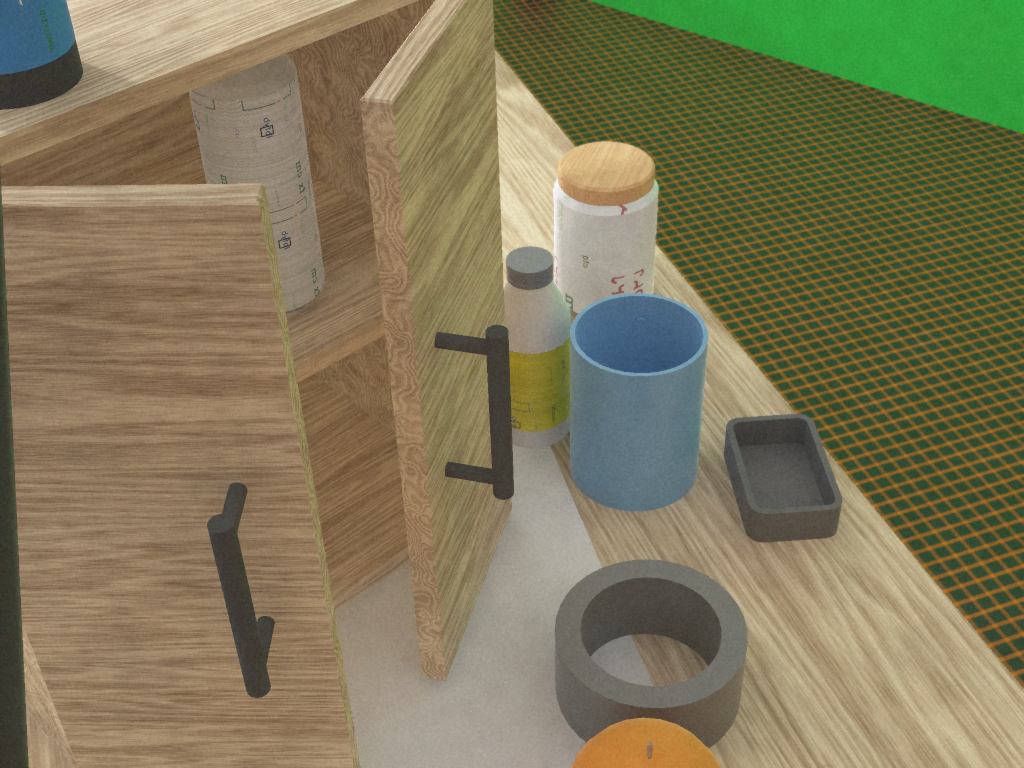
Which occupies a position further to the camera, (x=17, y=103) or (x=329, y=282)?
(x=329, y=282)

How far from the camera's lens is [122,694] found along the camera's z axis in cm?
65.9

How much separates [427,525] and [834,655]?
10.20 inches

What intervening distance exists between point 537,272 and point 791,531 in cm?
22.6

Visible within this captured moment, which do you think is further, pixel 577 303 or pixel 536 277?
pixel 577 303

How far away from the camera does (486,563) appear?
0.822 meters

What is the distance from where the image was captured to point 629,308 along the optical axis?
0.871 metres

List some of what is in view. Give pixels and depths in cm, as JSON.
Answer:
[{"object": "can", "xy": [271, 153], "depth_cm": 66.5}, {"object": "tray", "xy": [781, 478], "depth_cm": 88.8}]

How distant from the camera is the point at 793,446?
2.992 feet

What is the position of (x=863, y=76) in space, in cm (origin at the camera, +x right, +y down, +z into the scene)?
(83.6, -73.2, 322.7)

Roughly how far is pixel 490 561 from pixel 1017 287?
79.69 inches

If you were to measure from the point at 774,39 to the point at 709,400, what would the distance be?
258.1cm

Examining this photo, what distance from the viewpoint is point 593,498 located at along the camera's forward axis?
880mm

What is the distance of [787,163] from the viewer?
2962 millimetres

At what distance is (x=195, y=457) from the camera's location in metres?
0.559

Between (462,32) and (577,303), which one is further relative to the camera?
(577,303)

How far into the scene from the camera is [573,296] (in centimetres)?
102.5

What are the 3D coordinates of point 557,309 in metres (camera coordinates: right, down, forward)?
(0.029, -0.047, 0.864)
